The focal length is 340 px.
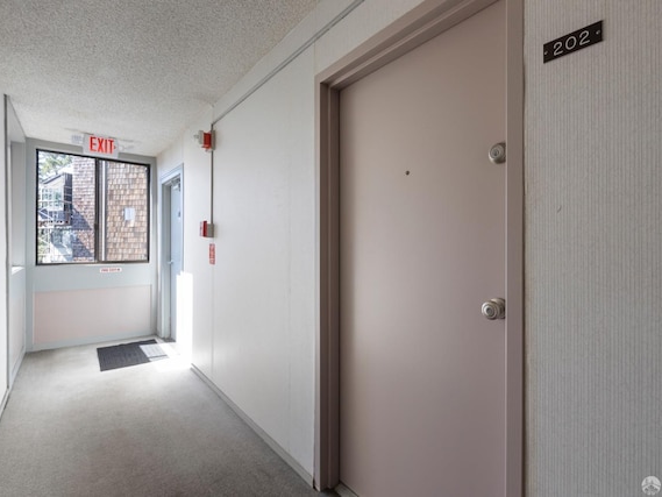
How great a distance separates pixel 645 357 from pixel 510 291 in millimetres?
336

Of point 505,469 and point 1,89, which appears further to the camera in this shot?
point 1,89

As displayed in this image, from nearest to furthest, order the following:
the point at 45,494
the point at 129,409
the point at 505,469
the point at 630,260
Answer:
the point at 630,260 → the point at 505,469 → the point at 45,494 → the point at 129,409

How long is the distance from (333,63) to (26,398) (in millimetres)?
3683

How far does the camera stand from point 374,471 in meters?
1.64

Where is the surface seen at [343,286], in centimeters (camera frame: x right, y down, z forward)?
(7, 21, 184)

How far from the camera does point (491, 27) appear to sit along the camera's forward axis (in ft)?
3.69

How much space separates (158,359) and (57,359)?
45.9 inches

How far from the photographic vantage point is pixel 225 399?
2943 millimetres

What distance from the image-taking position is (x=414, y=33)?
1332mm

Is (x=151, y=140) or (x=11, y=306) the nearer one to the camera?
(x=11, y=306)

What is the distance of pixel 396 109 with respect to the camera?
1506 mm

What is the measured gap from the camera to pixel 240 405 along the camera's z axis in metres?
2.70

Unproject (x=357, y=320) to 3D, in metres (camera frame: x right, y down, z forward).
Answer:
(0.14, 0.37, 1.75)

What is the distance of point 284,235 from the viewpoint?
2.14 m

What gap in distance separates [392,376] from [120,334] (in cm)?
467

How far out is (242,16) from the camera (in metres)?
1.94

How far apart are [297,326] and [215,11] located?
5.96ft

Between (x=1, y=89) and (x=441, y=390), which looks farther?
(x=1, y=89)

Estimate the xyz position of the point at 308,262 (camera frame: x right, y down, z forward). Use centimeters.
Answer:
(-12, 8, 192)

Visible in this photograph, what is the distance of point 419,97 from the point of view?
4.58 feet

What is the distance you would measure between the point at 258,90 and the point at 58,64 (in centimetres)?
144

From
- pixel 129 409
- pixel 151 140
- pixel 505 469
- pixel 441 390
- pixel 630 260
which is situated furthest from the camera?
pixel 151 140
